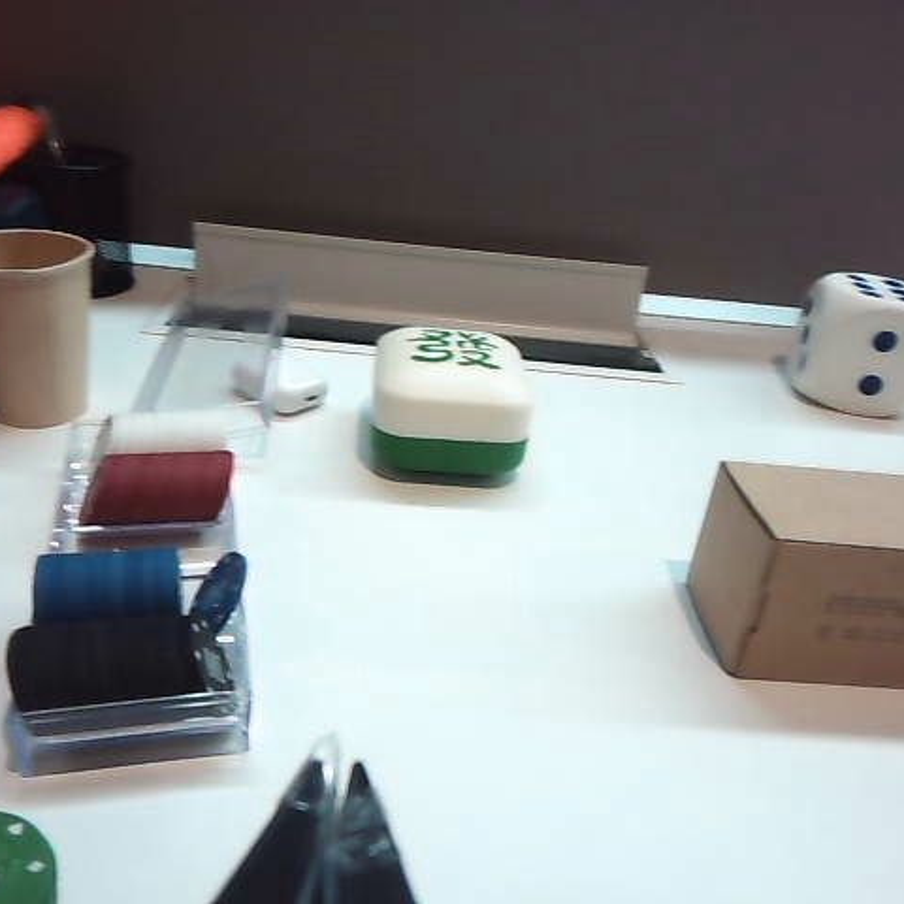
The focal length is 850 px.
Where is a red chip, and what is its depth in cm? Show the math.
Location: (138, 488)
Endpoints: (90, 490), (229, 485)
Apparent size = sqrt((229 - 90)**2 + (490 - 485)**2) = 139 px
Actual size ~ 6.0 cm
Depth = focal length * actual size / apparent size = 850 * 6.0 / 139 = 36.7 cm
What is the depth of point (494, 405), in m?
0.45
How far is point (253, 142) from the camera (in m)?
0.69
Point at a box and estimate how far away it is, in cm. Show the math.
Location: (827, 575)
Endpoints: (841, 682), (855, 473)
Apparent size = sqrt((855 - 841)**2 + (682 - 473)**2) = 209 px
Actual size ~ 8.9 cm
Depth = focal length * actual size / apparent size = 850 * 8.9 / 209 = 36.2 cm
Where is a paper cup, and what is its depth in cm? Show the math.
Location: (19, 277)
Endpoints: (17, 230), (17, 426)
Apparent size = 426 - 230 = 196 px
Actual size ~ 10.9 cm
Depth = focal length * actual size / apparent size = 850 * 10.9 / 196 = 47.3 cm
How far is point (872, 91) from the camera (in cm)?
65.9
